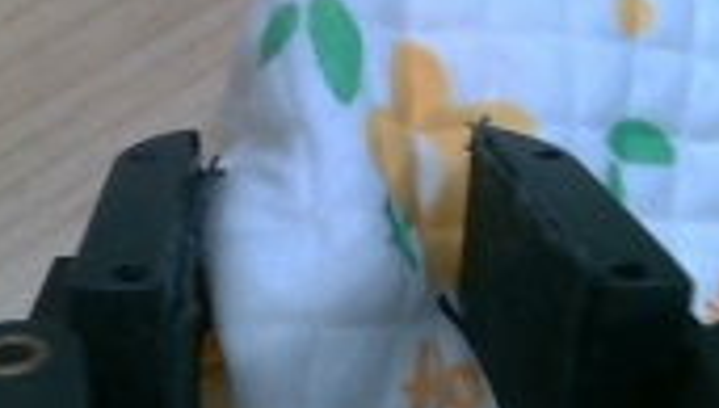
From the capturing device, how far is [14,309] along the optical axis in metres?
0.129

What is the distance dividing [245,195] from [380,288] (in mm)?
15

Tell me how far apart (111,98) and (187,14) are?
2.2cm

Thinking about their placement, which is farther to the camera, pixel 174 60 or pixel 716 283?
pixel 174 60

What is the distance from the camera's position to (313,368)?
82mm

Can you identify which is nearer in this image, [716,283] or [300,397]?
[300,397]

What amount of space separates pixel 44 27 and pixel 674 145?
10.0 centimetres

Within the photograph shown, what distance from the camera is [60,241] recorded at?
13.5cm

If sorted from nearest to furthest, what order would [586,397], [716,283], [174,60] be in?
[586,397]
[716,283]
[174,60]

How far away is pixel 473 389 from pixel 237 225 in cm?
2.8

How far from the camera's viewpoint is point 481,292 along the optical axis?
9.0 centimetres

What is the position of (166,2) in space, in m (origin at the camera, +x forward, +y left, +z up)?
(0.159, 0.035, 0.036)

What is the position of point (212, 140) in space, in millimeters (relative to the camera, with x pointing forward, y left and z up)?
(148, 25, 10)

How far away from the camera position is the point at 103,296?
0.070 meters

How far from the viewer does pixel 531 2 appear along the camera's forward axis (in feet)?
0.386

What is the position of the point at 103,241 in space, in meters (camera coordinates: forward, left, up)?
(0.076, 0.022, -0.003)

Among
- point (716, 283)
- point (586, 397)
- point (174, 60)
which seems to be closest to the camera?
point (586, 397)

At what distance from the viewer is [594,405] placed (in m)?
0.074

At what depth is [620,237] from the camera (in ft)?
0.251

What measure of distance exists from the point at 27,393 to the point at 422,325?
4.1 cm

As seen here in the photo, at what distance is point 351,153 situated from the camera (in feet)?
0.285
